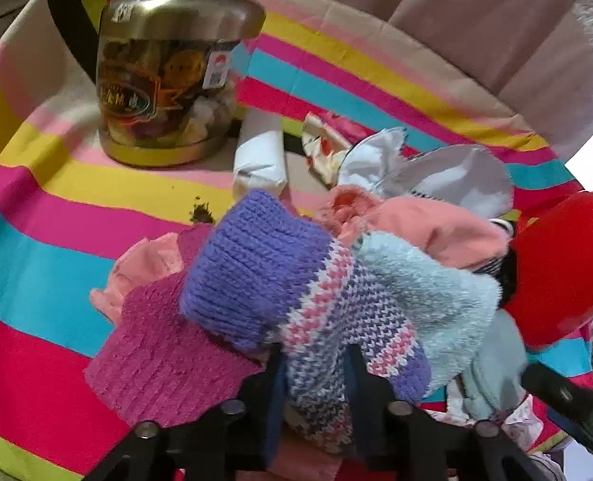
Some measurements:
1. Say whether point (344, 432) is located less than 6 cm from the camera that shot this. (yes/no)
no
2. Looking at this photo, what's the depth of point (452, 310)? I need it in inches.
5.2 in
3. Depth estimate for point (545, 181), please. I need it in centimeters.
44.4 cm
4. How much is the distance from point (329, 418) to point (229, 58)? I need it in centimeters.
23.1 cm
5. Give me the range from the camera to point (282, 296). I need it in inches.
4.0 in
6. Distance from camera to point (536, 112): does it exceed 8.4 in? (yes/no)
yes
